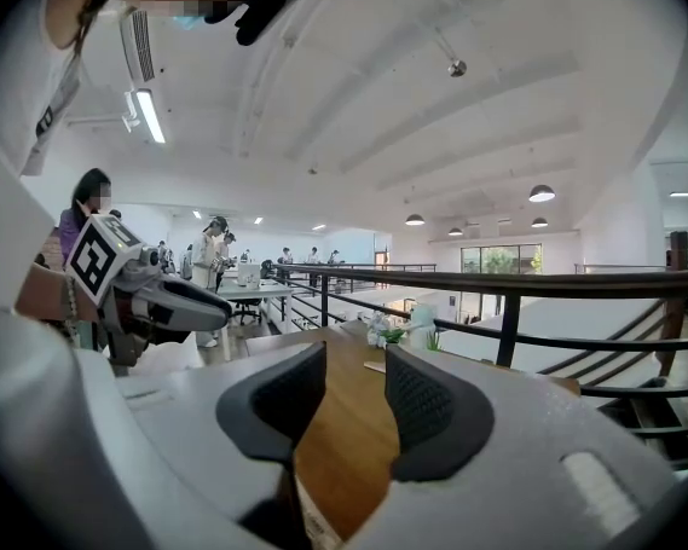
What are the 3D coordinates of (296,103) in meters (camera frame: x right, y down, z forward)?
(-0.784, -2.660, 2.123)

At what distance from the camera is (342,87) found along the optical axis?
1842 millimetres

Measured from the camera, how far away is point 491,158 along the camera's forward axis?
8.651 feet

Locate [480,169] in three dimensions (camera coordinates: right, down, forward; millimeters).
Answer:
(3048, -2304, 3062)

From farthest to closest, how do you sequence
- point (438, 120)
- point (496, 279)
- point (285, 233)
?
point (285, 233)
point (438, 120)
point (496, 279)

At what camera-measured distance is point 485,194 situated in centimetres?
374.9

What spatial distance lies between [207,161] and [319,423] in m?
4.709

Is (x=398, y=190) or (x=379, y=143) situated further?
(x=398, y=190)

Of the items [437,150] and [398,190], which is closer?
[437,150]

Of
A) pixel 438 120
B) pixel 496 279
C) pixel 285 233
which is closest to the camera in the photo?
pixel 496 279

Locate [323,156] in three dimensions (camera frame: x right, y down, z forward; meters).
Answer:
(-0.494, -2.674, 3.643)

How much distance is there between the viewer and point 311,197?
4.104 meters

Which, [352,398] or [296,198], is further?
[296,198]

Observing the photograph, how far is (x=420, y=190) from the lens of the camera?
14.691 feet

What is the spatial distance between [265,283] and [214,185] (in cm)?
270.3

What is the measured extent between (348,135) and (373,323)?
365.9 centimetres

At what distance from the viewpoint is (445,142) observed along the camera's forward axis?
2708mm

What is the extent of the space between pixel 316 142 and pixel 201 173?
2.529 m

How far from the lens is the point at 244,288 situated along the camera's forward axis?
1.950m

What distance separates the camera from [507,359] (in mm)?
519

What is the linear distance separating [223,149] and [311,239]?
9.714 feet

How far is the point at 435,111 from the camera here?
211.8 cm

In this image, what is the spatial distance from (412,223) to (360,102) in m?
2.837
